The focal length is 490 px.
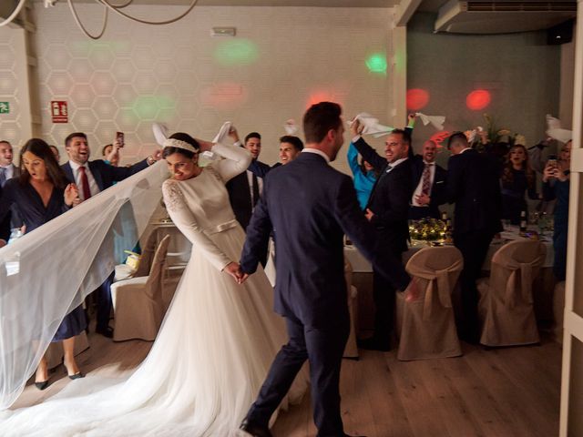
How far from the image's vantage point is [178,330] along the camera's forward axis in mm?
2666

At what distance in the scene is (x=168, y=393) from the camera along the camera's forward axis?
2.62 meters

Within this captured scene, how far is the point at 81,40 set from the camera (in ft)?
20.4

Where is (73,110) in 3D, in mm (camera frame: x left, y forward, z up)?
(2798, 6309, 1384)

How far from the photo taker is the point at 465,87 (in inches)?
252

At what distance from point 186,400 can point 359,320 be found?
1.84m

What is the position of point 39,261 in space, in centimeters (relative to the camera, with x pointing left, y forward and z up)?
(132, 258, -23)

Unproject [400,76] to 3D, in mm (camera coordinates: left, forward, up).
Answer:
(-1359, 6141, 1768)

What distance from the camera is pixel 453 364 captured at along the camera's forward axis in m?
3.33

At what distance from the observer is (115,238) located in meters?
2.78

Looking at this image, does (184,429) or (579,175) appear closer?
(579,175)

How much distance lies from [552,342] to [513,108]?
12.5 ft

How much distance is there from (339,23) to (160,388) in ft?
16.8

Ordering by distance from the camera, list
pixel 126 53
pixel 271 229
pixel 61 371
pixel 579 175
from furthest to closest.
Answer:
pixel 126 53
pixel 61 371
pixel 271 229
pixel 579 175

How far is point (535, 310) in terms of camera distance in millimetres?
4023

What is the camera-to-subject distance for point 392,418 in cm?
263

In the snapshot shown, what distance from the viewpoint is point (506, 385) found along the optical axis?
9.82 ft

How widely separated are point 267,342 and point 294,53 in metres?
4.55

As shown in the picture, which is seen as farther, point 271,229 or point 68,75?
point 68,75

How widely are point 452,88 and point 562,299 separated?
3.63 m

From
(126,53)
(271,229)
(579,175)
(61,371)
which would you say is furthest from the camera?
(126,53)

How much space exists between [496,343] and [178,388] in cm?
229

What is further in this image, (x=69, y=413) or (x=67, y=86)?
(x=67, y=86)
